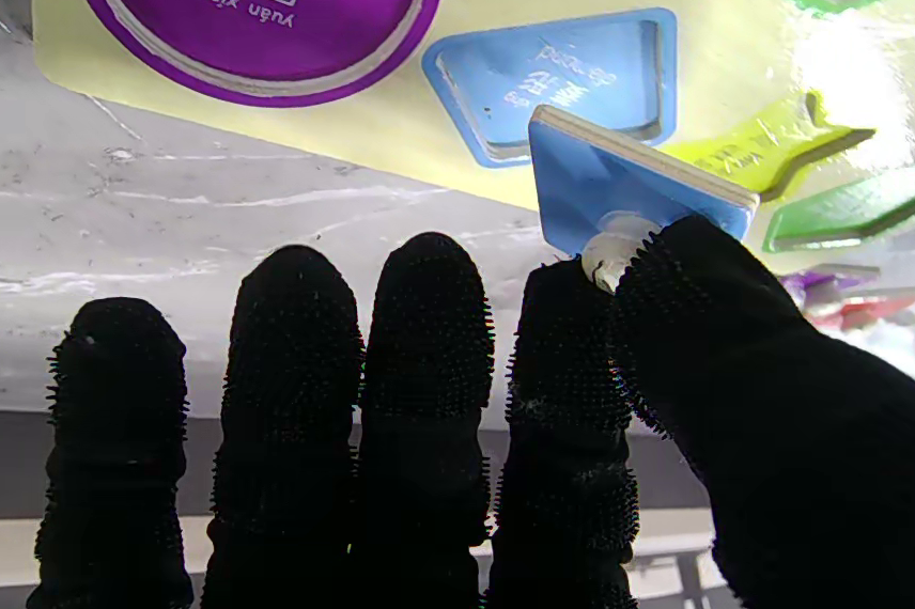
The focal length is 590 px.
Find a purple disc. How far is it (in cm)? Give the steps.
Position in the image: (269, 33)
Edge pixels: (113, 34), (423, 34)
Size in pixels = 423 − 113 = 310 px
True size ≈ 4.7 cm
Depth = focal length × true size / size in pixels = 590 × 4.7 / 310 = 8.9 cm
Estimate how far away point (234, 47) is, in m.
0.09
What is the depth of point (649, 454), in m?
0.72
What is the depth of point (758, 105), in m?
0.12
